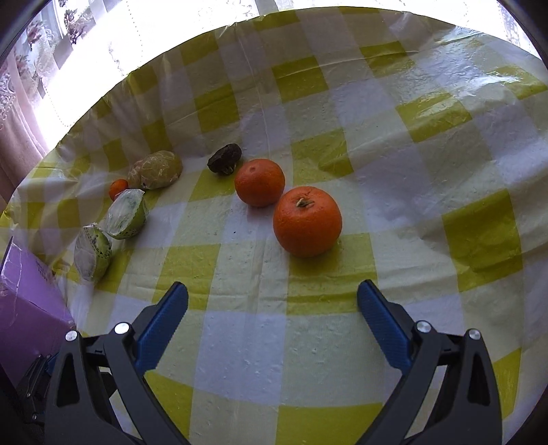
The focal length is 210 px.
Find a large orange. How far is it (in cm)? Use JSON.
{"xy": [307, 221], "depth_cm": 11.8}
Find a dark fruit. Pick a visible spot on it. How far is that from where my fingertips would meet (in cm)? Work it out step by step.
Where the fingertips would meet: at (275, 284), depth: about 12.9 cm
Dark fruit: at (224, 159), depth: about 20.7 cm
Forward = object depth - fingertip depth = 20.7 - 12.9 = 7.8 cm
Right of the fingertips: about -5.1 cm
Down from the fingertips: about -10.5 cm
Distance = sqrt(forward^2 + right^2 + down^2) = sqrt(7.8^2 + (-5.1)^2 + (-10.5)^2) = 14.0 cm
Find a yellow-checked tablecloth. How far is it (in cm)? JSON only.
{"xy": [411, 171], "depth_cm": 12.9}
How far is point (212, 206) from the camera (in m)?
0.199
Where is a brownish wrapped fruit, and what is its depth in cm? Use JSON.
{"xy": [156, 170], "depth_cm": 23.3}
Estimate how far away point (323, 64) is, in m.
0.192
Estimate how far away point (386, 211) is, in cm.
14.2
